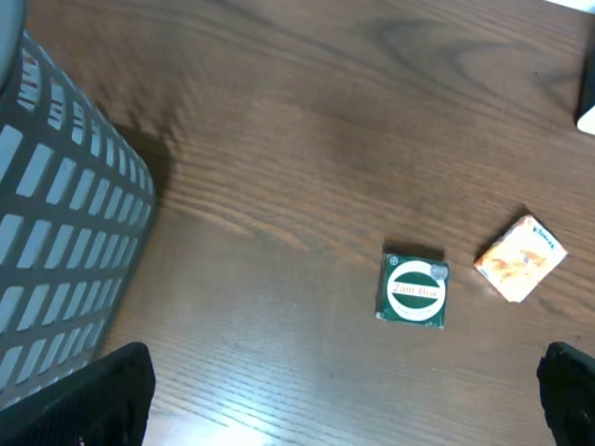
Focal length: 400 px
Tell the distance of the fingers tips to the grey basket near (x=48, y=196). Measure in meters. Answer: 0.194
